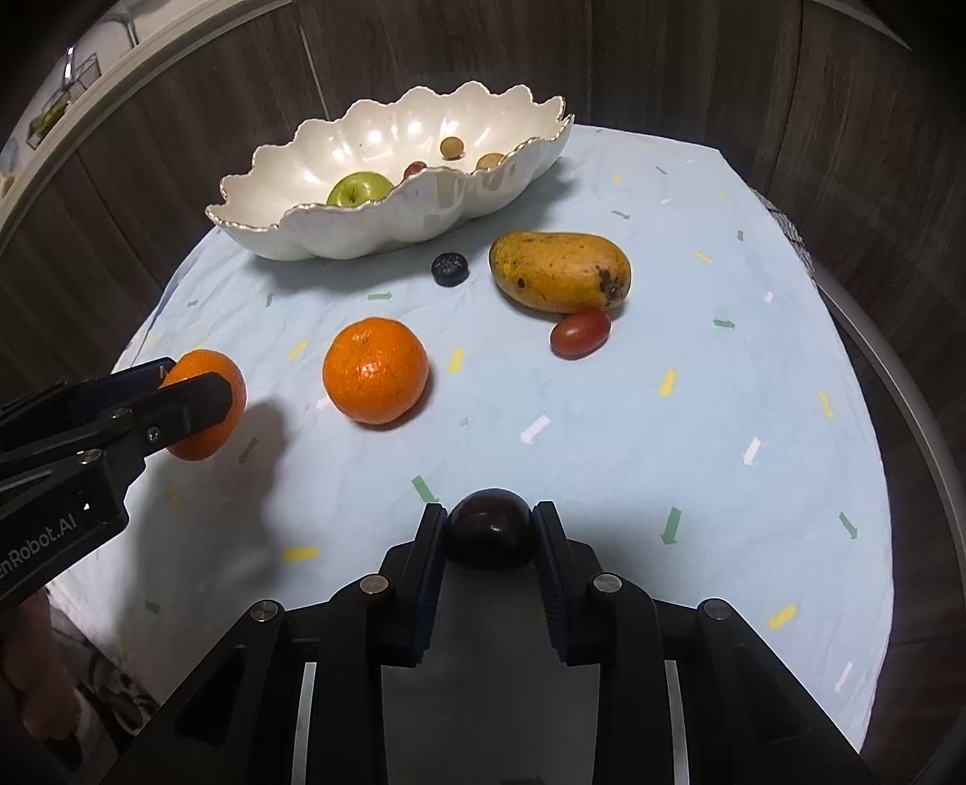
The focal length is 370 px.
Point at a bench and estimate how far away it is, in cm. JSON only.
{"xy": [694, 422], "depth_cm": 14.0}
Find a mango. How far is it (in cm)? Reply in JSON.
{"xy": [558, 272], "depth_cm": 15.3}
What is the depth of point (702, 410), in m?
0.14
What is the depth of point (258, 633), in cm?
5.5
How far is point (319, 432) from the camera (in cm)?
15.7
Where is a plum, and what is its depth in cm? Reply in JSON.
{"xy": [488, 529], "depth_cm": 10.3}
